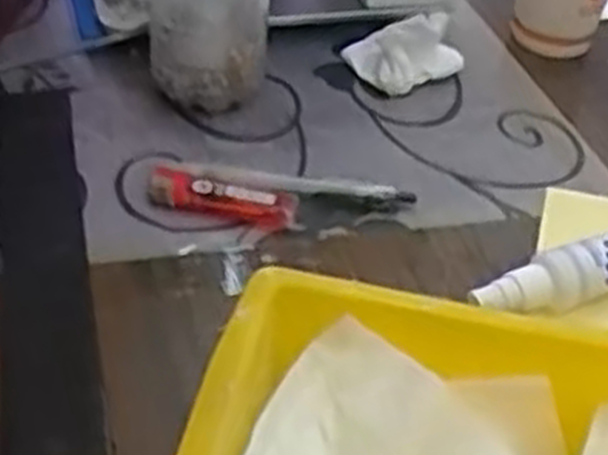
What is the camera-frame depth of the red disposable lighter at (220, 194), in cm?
55.8
